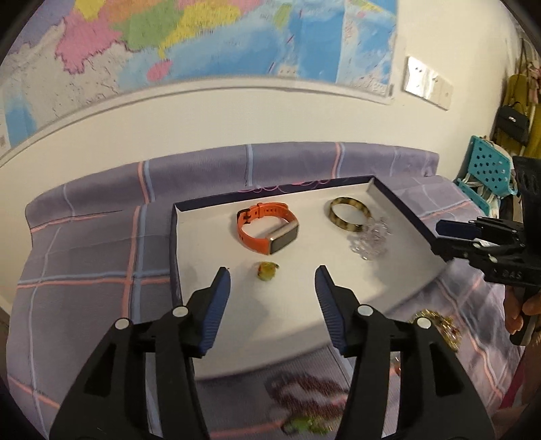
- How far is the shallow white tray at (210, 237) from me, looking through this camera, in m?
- 0.224 m from the camera.
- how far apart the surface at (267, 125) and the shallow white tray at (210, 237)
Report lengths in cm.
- Around 19.9 cm.
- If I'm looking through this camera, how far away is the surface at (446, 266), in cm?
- Maybe 17.6 cm.
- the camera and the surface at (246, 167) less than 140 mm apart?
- no
